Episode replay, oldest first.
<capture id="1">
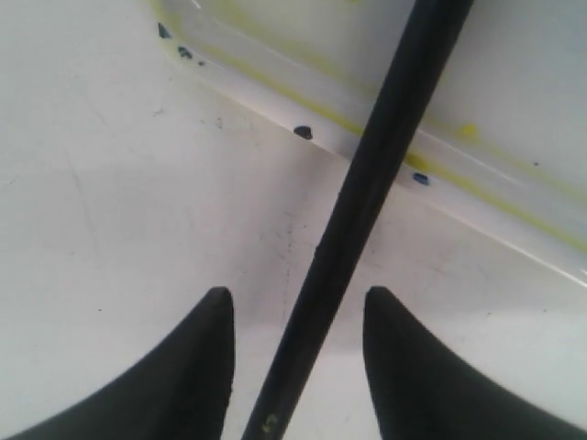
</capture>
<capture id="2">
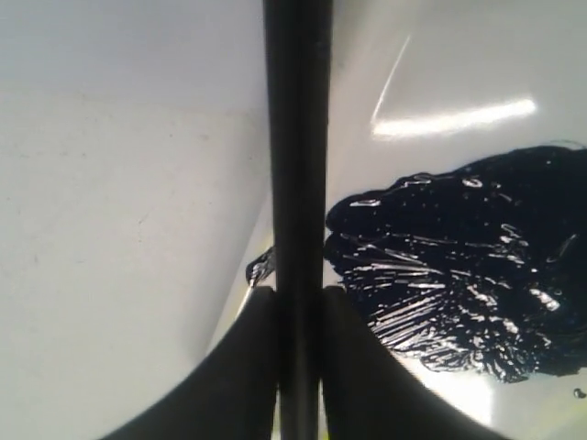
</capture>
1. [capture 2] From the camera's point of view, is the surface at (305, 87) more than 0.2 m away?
No.
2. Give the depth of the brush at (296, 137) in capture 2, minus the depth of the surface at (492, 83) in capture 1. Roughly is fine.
-0.03 m.
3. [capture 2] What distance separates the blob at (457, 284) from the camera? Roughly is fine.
0.16 m.
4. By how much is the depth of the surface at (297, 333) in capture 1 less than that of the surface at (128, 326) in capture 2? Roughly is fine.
0.08 m.
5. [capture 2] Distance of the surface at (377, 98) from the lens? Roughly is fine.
0.12 m.
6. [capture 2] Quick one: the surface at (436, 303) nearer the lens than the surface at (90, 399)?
Yes.
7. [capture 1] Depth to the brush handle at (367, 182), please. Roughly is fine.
0.11 m.
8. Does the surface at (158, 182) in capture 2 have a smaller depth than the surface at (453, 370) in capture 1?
No.
